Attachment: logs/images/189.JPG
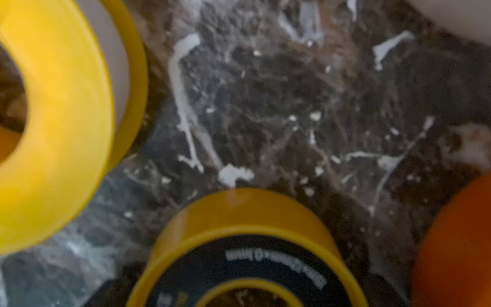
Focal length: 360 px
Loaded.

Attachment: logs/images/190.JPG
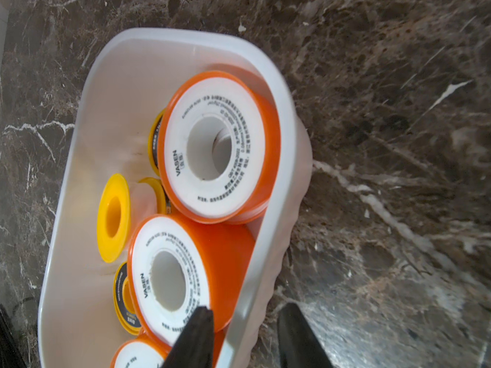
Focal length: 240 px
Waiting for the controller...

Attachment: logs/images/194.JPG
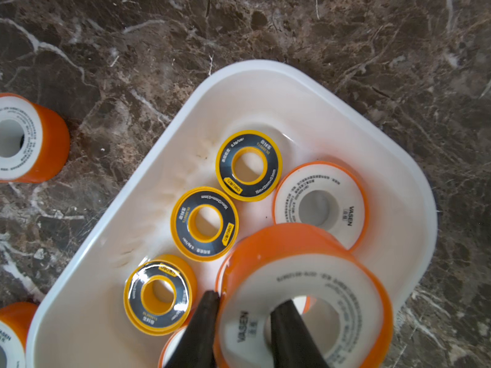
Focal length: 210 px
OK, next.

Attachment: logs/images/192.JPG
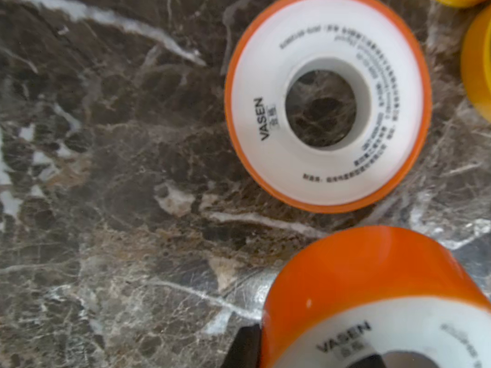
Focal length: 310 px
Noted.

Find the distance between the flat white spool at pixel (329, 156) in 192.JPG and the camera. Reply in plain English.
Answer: The z-distance from the camera to the flat white spool at pixel (329, 156) in 192.JPG is 10.8 cm.
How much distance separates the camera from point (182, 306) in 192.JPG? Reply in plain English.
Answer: As far as I can tell, point (182, 306) in 192.JPG is 15.0 cm from the camera.
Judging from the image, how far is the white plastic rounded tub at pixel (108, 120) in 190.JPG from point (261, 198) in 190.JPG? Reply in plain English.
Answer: In the real scene, the white plastic rounded tub at pixel (108, 120) in 190.JPG and point (261, 198) in 190.JPG are separated by 13.4 cm, point to point.
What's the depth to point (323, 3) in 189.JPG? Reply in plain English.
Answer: The distance between the lens and point (323, 3) in 189.JPG is 7.9 cm.
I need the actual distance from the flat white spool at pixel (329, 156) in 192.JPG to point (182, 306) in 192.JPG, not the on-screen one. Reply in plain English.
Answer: The real-world distance between the flat white spool at pixel (329, 156) in 192.JPG and point (182, 306) in 192.JPG is approximately 9.3 cm.
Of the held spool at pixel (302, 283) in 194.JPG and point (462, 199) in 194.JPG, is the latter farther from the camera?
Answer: yep
